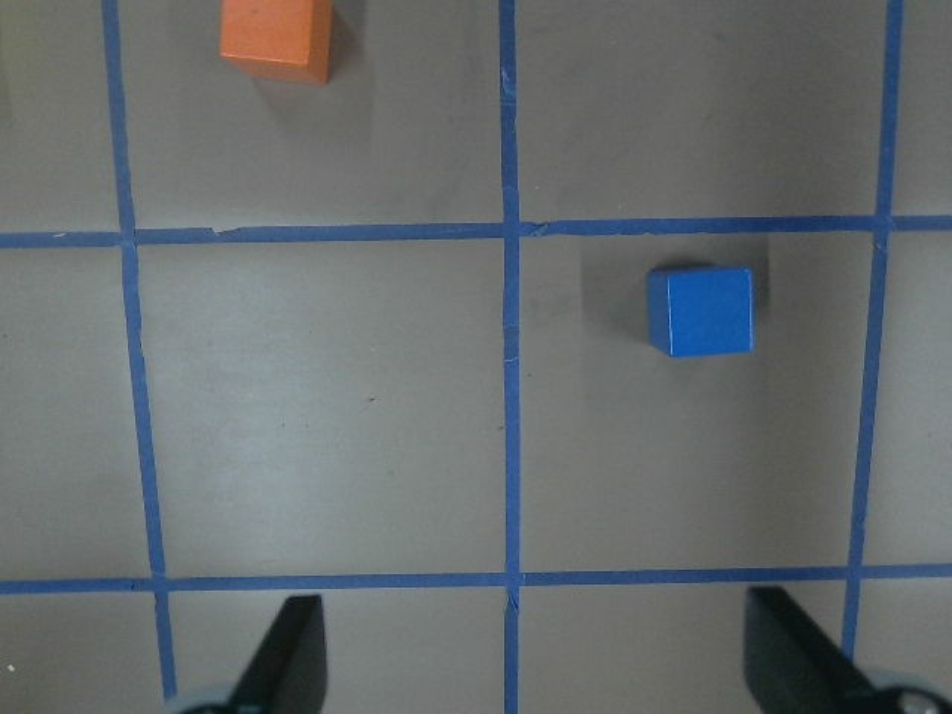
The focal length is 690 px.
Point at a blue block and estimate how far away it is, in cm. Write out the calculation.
Pixel: (699, 305)
Edges: (649, 313), (753, 309)
Span in the image = sqrt((753 - 649)**2 + (313 - 309)**2) = 104 px
Actual span ~ 6.1 cm
Distance from the camera = focal length * actual span / span in the image = 690 * 6.1 / 104 = 40.5 cm
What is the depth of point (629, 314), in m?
0.450
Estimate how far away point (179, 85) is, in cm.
42.6
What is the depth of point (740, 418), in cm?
46.1
